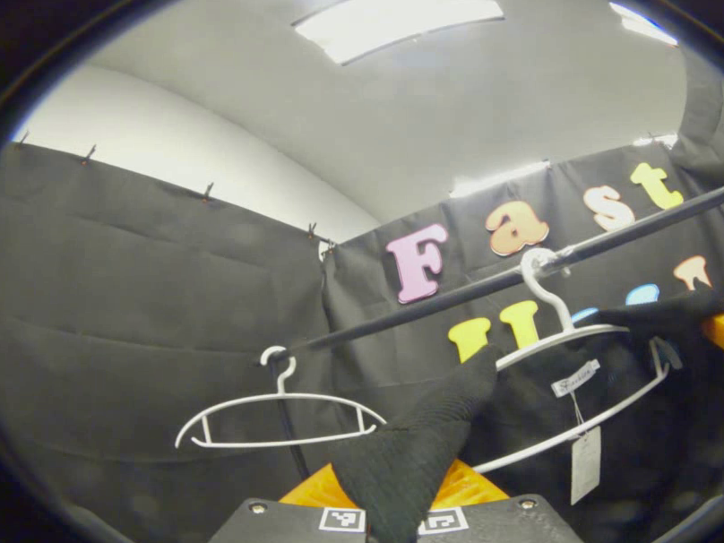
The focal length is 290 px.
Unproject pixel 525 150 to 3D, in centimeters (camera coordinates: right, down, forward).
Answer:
(137.8, -124.5, 200.6)

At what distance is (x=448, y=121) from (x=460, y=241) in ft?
4.905

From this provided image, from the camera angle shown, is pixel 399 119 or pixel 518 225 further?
pixel 399 119

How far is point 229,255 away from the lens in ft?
3.663

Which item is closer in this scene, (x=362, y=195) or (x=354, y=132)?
(x=354, y=132)

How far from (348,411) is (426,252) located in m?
0.804

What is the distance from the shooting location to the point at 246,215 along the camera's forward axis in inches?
51.94

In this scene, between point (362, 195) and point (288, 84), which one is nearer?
point (288, 84)

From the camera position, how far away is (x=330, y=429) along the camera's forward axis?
36.79 inches

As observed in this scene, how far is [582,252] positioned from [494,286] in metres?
0.105

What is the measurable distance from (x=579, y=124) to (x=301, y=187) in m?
2.395

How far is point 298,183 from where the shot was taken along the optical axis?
224.0 cm

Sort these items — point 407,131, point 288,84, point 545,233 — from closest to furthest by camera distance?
point 545,233 → point 288,84 → point 407,131

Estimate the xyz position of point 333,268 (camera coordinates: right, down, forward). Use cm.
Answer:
(-14.3, -1.9, 144.0)

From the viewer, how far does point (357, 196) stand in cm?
290.7

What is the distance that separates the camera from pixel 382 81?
1667 millimetres

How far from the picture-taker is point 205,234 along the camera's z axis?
1085 millimetres

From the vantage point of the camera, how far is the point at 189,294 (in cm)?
88.9

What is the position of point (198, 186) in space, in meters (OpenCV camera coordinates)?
(-0.824, -0.489, 1.216)

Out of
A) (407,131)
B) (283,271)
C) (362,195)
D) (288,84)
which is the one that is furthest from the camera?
(362,195)

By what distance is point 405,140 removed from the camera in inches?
86.02

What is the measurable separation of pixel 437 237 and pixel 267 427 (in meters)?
1.065

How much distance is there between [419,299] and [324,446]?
749mm
